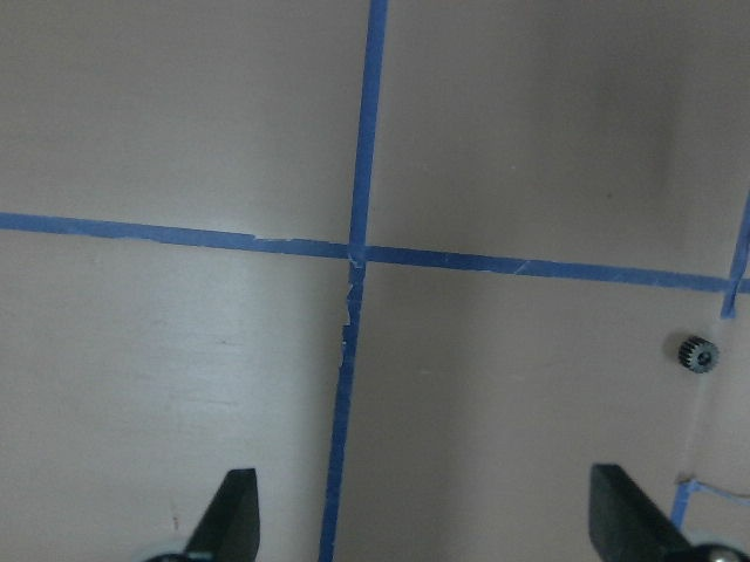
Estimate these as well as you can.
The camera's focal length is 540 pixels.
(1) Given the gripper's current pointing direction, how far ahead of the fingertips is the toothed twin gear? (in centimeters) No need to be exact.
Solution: approx. 19 cm
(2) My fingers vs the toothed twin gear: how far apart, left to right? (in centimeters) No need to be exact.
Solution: right by 19 cm
